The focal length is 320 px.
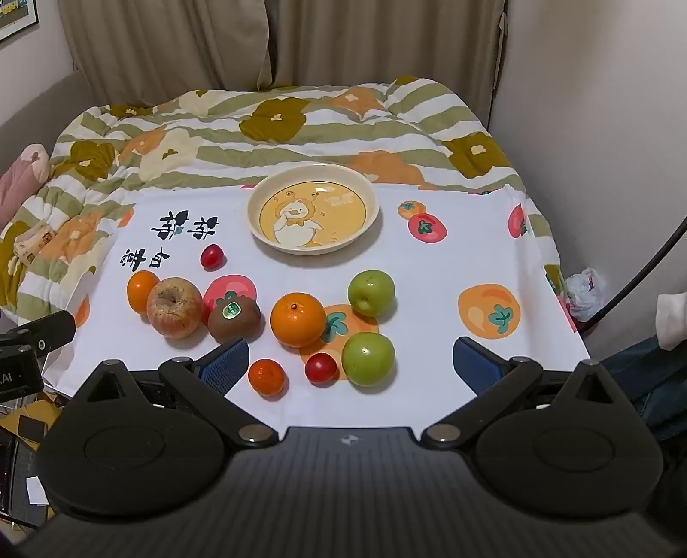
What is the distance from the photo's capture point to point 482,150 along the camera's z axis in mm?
890

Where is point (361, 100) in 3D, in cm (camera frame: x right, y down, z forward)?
(5.5, -64.0, 113.7)

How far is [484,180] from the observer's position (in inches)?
31.64

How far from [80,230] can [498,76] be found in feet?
5.820

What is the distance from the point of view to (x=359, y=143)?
3.000 ft

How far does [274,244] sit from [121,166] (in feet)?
3.047

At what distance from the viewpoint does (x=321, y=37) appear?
113.7 cm

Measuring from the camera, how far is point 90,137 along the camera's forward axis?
3.154ft

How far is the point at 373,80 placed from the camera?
51.64 inches

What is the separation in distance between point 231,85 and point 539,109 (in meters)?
1.305

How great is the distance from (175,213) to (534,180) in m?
1.177

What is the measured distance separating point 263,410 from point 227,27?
1373 millimetres

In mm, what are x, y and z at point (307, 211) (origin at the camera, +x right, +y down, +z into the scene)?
(-61, -81, 486)

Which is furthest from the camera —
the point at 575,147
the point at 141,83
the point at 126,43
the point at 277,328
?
the point at 141,83

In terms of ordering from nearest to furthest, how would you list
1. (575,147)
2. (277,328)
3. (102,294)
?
(277,328), (102,294), (575,147)

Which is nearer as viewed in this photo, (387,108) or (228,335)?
(228,335)

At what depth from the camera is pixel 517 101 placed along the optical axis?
42.10 inches

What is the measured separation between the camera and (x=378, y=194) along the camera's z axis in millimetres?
523

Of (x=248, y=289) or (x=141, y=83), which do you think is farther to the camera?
(x=141, y=83)

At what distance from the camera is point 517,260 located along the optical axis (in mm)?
419

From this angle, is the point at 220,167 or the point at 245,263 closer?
the point at 245,263

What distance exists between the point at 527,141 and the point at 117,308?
54.01 inches

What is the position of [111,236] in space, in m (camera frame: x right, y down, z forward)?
(-0.413, -0.049, 0.449)
